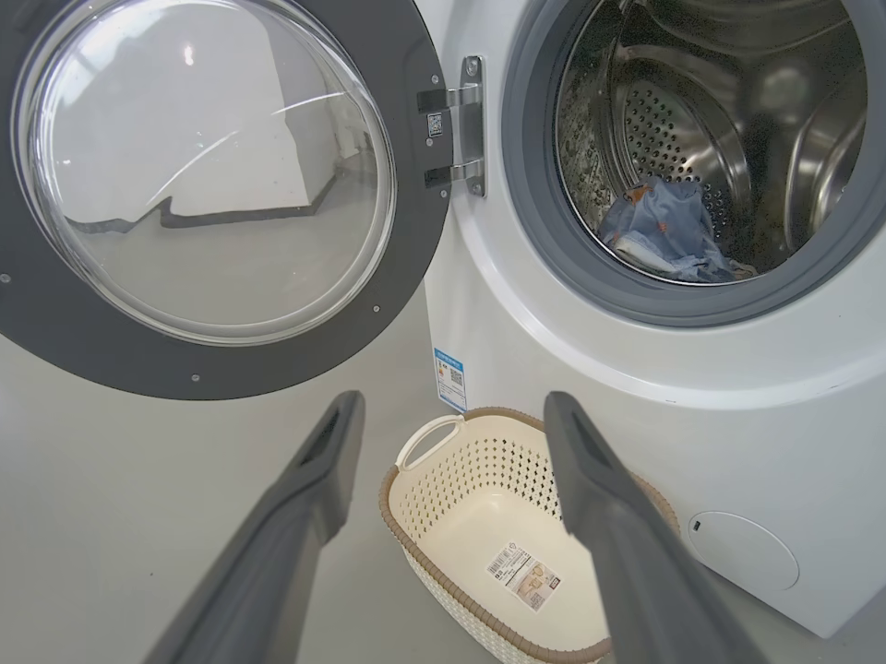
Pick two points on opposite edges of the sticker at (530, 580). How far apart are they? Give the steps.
True size ≈ 7.0 cm
Opposite edges: (498, 554), (549, 595)
Apparent size = √((549 − 498)² + (595 − 554)²) = 65 px
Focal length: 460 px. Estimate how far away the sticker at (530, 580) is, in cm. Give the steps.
Depth = focal length × true size / apparent size = 460 × 7.0 / 65 = 49.5 cm
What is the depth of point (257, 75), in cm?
33.2
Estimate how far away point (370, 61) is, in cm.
37.2
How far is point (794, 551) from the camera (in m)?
0.395
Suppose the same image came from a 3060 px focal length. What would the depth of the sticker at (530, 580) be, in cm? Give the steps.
Depth = focal length × true size / apparent size = 3060 × 7.0 / 65 = 329.5 cm
